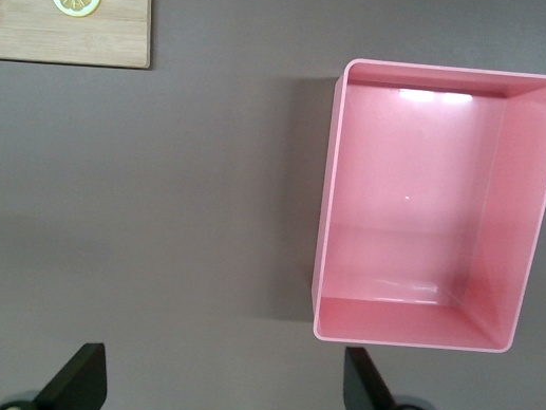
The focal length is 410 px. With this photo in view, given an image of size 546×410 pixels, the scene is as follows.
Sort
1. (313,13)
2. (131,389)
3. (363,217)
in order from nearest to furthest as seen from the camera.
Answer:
(313,13)
(363,217)
(131,389)

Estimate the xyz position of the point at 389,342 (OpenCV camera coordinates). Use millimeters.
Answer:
(137, 163, 488)

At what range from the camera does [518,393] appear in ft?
2.035

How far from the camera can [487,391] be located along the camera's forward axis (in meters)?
0.619

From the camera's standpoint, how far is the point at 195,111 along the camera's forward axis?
1.707 ft

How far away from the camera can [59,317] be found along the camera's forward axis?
1.894 feet

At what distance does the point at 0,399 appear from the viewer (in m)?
0.605

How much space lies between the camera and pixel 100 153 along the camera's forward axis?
52.8cm

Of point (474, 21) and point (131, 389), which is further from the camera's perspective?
point (131, 389)

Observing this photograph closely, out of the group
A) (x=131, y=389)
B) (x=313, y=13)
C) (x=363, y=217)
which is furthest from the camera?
(x=131, y=389)

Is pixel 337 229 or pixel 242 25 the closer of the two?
pixel 242 25

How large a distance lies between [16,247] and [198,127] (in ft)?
1.010

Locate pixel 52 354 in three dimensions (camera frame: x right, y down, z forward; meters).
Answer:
(-0.329, 0.223, 0.590)

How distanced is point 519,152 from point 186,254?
443mm

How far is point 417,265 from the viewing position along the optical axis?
1.883 feet

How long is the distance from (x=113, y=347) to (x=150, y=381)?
0.078 metres

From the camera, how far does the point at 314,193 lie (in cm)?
54.9

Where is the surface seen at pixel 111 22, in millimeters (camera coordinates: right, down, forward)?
(-195, -220, 484)

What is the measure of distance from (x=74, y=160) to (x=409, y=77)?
17.00 inches

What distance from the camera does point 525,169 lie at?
49.4cm

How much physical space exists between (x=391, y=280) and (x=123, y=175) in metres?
0.394

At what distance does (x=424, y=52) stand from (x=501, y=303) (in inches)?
12.83

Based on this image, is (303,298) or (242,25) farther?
(303,298)
